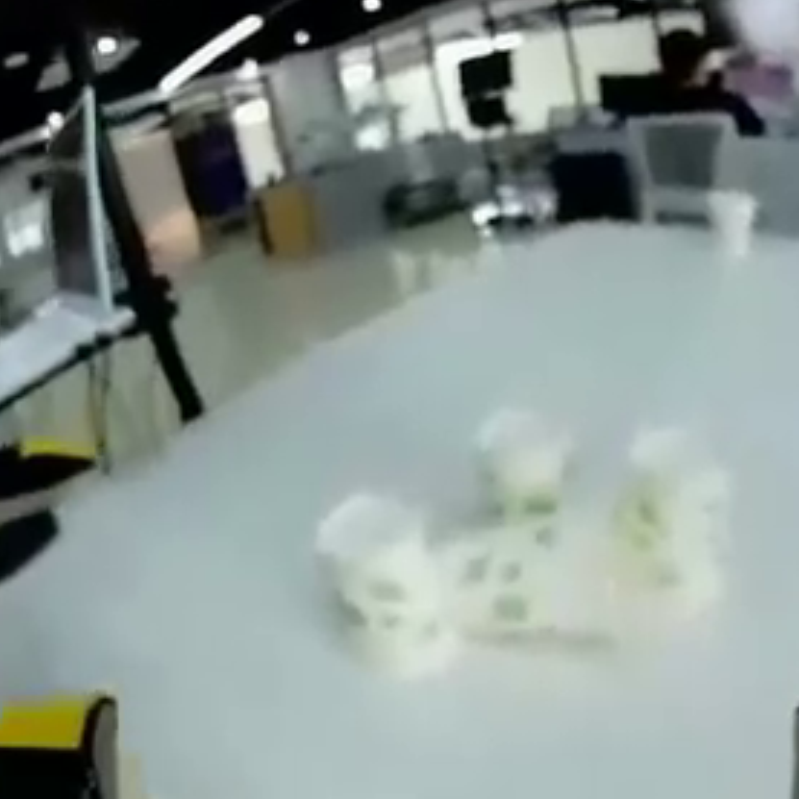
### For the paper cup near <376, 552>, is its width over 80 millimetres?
no

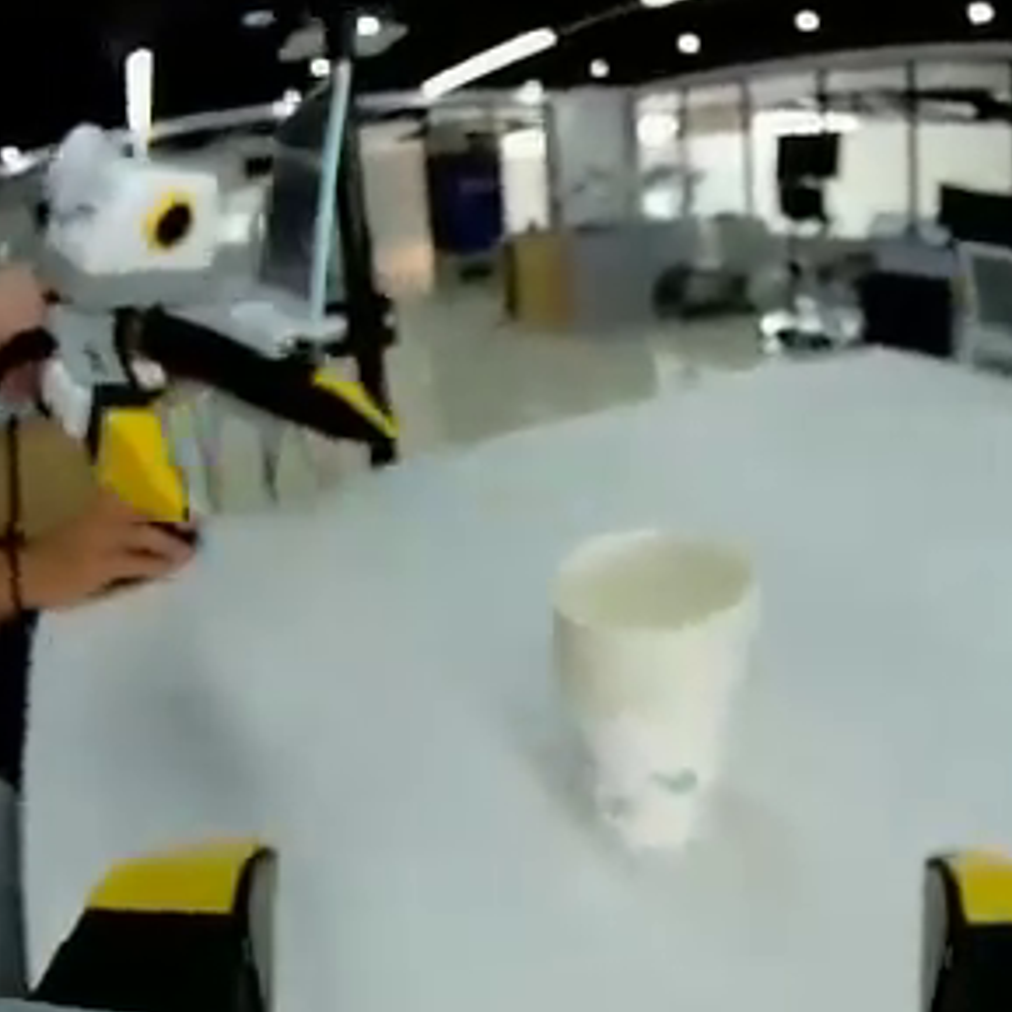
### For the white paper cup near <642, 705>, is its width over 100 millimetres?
no

